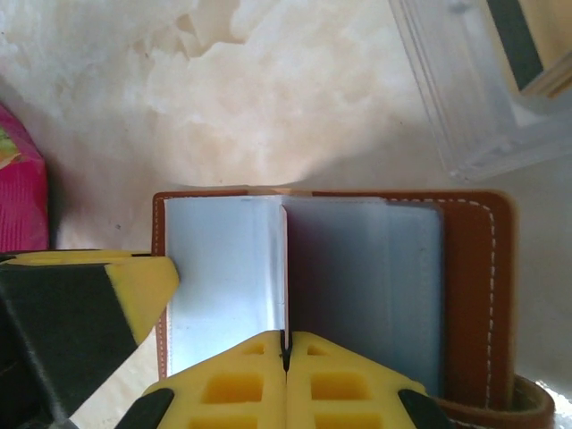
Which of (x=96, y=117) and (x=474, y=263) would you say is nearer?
(x=474, y=263)

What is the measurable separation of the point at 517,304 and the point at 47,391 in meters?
0.15

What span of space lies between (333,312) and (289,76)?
8.7 cm

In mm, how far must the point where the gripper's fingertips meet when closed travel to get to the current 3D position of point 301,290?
35

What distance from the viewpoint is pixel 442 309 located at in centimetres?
10.3

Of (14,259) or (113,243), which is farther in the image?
(113,243)

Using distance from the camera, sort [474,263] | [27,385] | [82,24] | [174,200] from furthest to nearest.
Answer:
[82,24]
[174,200]
[27,385]
[474,263]

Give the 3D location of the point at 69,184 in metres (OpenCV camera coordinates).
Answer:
(-0.152, -0.024, 0.245)

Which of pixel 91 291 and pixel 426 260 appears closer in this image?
pixel 426 260

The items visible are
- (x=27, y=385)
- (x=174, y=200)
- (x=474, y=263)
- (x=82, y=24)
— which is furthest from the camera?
(x=82, y=24)

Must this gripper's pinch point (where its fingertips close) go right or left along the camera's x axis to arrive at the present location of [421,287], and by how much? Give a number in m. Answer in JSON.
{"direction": "right", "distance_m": 0.040}

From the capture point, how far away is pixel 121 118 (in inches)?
7.80

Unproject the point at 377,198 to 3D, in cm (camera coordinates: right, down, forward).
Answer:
(2.9, -0.6, 11.3)

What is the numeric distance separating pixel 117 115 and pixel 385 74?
15.7 centimetres

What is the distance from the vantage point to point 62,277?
121mm

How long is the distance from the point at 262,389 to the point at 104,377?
9.5cm

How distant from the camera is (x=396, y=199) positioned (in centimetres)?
11.1

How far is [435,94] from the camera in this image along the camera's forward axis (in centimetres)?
10.3

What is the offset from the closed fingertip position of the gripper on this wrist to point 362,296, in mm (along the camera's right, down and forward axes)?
(24, -10, 23)

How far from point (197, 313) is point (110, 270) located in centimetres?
4.8

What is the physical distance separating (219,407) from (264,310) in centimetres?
8.5

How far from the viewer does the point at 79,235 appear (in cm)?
24.4

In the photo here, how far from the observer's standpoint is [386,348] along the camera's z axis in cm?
11.2

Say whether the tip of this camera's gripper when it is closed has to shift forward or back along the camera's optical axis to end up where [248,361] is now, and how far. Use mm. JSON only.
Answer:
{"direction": "back", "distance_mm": 20}

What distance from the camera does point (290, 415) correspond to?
0.06 meters

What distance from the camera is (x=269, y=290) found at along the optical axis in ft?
0.46

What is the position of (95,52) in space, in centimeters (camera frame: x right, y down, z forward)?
(-11.4, -9.9, 20.7)
